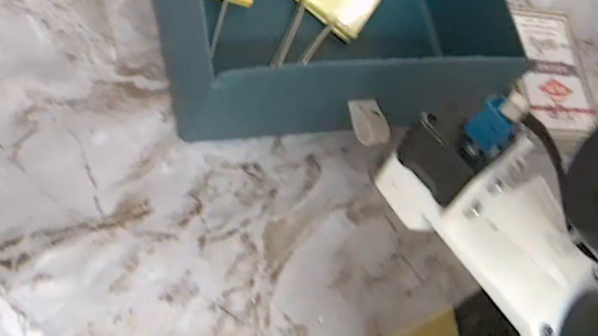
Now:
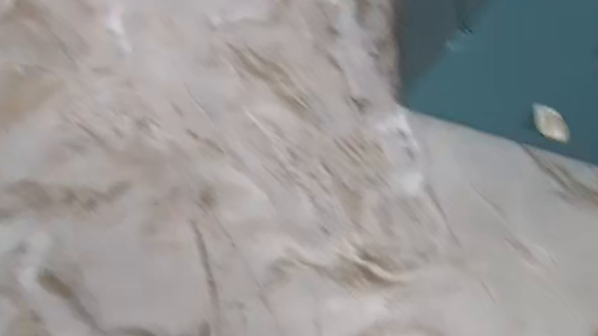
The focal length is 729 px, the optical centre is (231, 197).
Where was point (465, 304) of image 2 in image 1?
hidden
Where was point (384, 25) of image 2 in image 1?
out of view
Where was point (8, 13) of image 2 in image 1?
out of view
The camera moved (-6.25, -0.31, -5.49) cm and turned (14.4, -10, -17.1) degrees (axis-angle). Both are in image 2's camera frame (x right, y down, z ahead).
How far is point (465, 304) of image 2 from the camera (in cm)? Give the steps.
Same point in image 1: hidden, so can't triangulate
Depth by eye ≈ 44.4 cm
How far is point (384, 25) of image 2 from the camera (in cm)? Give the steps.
Same point in image 1: out of view, so can't triangulate
Depth by eye ≈ 53.5 cm
